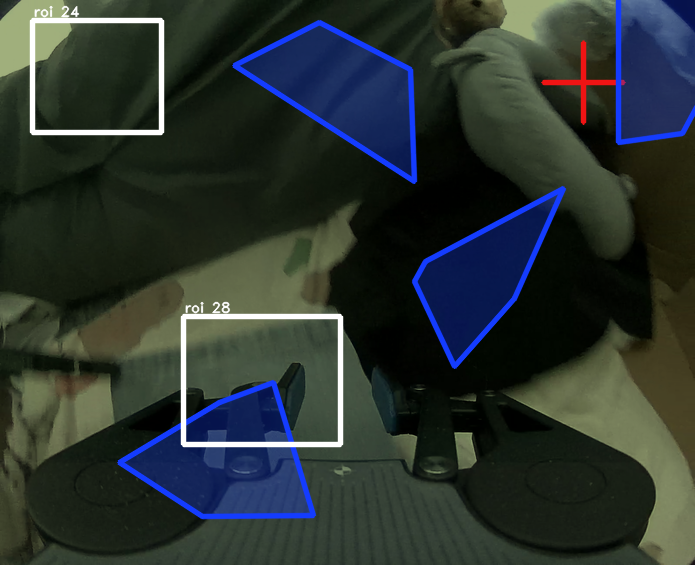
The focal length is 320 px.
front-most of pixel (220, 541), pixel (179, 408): pixel (220, 541)
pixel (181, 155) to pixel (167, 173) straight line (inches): 1.1
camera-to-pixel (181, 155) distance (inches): 11.6
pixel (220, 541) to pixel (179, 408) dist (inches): 2.1
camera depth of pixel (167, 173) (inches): 12.0
